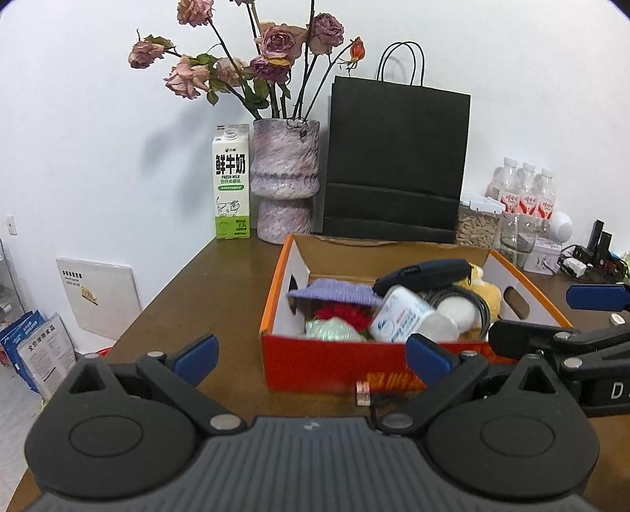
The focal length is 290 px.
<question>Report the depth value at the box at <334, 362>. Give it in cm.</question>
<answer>About 23.1 centimetres.</answer>
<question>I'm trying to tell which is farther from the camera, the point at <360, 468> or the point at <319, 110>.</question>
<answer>The point at <319, 110>.</answer>
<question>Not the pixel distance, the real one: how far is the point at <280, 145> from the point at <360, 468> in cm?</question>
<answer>About 50.8 centimetres.</answer>
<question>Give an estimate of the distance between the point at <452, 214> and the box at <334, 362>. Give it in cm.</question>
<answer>About 41.4 centimetres.</answer>
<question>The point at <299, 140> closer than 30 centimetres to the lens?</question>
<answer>No.</answer>
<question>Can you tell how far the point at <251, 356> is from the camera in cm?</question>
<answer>About 29.9 centimetres.</answer>
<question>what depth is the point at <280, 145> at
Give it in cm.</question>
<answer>About 48.5 centimetres.</answer>
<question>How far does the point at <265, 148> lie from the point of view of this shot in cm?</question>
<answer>About 49.5 centimetres.</answer>
